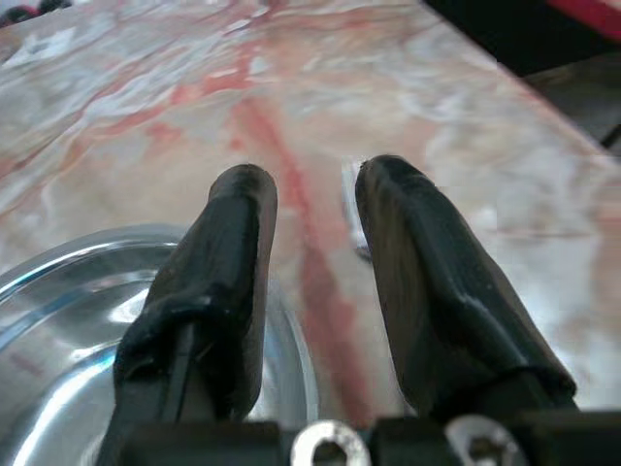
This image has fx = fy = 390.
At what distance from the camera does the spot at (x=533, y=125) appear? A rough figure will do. Approximately 225mm.
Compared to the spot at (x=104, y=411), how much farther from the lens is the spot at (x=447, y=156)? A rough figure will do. The spot at (x=447, y=156) sits 72mm further back.
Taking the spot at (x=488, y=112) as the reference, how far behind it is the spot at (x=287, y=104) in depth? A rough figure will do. Close to 63mm.
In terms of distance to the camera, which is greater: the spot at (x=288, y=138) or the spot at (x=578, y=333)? The spot at (x=288, y=138) is more distant.
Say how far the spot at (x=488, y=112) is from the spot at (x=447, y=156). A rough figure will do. They're about 52mm apart.
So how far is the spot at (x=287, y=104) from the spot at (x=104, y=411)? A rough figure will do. About 237mm.
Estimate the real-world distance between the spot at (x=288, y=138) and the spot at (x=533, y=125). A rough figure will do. The distance is about 151mm.
